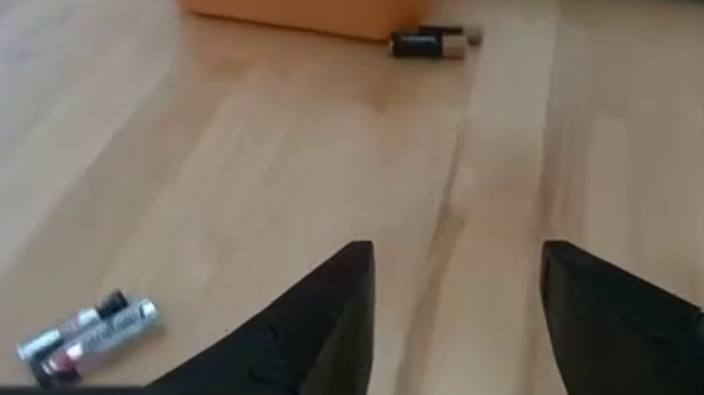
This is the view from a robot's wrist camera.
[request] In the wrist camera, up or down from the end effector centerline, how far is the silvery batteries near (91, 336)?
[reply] down: 87 millimetres
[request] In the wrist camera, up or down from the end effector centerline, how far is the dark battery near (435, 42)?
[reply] up: 4 millimetres
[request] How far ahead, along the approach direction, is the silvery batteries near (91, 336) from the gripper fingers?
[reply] 100 millimetres
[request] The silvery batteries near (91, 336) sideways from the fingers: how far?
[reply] left: 137 millimetres
